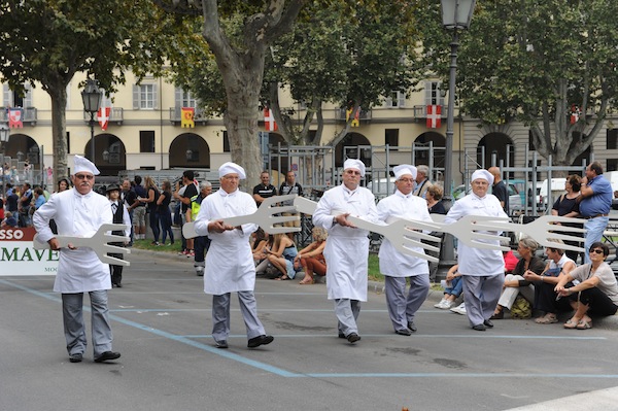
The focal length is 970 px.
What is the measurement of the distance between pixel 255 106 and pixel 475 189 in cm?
1022

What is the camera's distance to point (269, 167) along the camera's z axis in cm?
2266

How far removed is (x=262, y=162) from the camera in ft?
72.9

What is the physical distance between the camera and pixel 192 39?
28750mm

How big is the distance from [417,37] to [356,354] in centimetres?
2943

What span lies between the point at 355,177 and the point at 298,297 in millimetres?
4845

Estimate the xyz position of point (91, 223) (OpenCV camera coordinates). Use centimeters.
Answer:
(-208, 17, 927)

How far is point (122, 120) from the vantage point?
66.1 m

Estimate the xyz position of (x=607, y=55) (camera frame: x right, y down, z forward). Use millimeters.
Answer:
(13907, -7013, 45375)

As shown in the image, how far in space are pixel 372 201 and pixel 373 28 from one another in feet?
121

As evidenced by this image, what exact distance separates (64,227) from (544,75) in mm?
40470

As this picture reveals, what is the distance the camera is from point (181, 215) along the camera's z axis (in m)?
24.0

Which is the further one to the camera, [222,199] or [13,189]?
[13,189]

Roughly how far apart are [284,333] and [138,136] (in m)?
57.1

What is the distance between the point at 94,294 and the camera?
30.1 feet

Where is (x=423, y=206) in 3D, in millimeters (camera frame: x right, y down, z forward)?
(1301, 12, 11023)

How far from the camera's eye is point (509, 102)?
48.4m

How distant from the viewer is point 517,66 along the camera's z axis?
4659 centimetres

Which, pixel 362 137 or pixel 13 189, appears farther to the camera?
pixel 362 137

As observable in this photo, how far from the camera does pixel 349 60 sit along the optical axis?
47.5m

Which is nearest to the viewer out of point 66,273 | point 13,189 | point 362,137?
point 66,273

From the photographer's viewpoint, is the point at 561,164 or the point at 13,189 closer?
the point at 13,189

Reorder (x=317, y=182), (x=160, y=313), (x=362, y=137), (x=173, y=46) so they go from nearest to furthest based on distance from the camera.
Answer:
(x=160, y=313)
(x=317, y=182)
(x=173, y=46)
(x=362, y=137)
